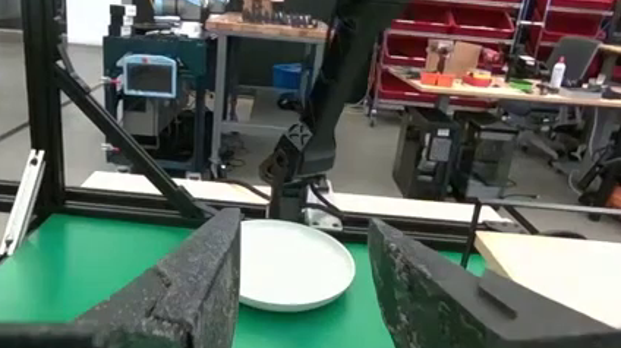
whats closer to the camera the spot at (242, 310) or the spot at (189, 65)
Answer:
the spot at (242, 310)
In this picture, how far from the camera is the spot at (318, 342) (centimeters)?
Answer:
50.4cm
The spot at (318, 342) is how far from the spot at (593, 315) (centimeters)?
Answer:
24.6cm
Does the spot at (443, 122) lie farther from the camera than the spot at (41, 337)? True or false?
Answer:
true
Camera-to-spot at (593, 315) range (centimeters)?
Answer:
36.7cm
